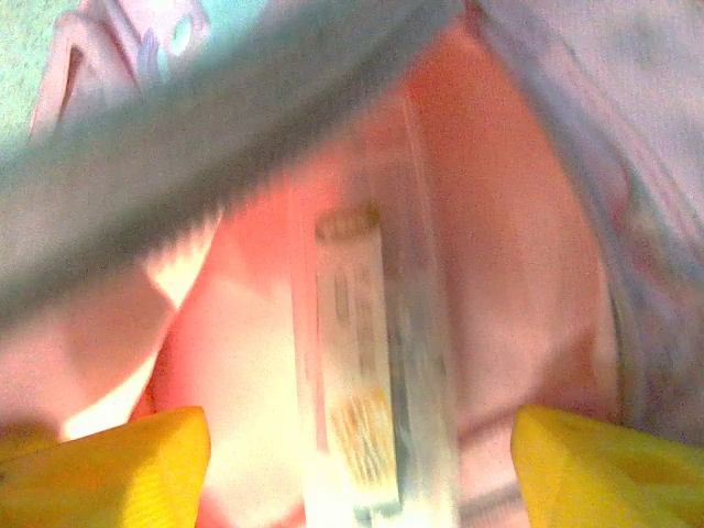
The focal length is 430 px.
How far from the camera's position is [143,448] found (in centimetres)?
7.2

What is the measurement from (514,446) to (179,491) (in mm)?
69

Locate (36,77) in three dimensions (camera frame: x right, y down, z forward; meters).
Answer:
(-0.288, -0.174, 0.388)

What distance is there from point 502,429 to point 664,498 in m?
0.05

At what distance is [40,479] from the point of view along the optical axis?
2.53 inches

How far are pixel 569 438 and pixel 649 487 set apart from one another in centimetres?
1.4

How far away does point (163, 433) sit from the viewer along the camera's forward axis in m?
0.08

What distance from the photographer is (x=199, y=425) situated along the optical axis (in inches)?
3.51

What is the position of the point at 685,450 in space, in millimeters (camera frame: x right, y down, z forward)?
(53, 29, 68)

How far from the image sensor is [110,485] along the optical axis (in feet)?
0.20

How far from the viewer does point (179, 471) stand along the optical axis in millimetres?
80

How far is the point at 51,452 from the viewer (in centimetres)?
7.0

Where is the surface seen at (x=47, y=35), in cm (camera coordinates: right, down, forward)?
(-26.7, -20.3, 37.2)

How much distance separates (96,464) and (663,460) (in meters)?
0.09

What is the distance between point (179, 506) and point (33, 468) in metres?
0.03

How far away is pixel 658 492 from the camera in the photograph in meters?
0.06

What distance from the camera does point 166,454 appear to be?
2.94 inches
